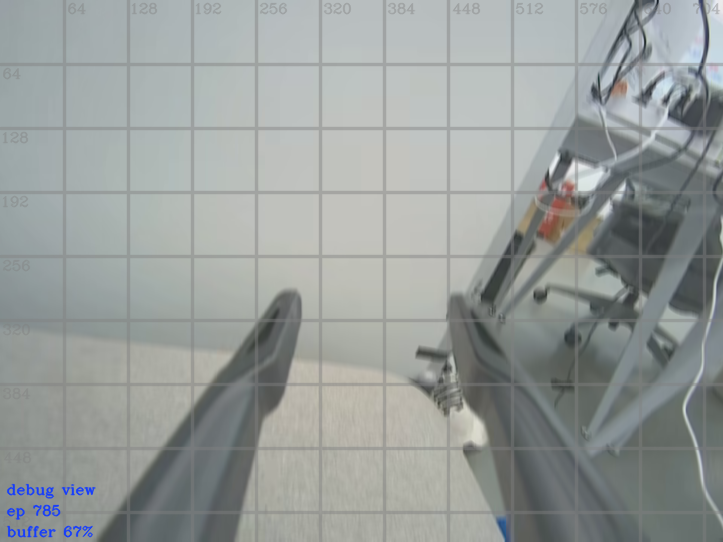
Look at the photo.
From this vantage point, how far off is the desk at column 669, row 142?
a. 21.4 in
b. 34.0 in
a.

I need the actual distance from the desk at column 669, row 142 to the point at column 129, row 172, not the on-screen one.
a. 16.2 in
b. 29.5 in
b.

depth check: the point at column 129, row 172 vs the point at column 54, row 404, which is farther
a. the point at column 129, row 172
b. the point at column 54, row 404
a.

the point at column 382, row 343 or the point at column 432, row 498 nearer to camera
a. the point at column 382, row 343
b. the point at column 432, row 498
b.

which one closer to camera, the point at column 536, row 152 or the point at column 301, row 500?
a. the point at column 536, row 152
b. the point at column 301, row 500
b.

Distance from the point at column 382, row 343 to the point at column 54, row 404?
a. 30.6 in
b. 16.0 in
b.

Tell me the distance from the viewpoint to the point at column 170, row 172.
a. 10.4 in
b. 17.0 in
b.

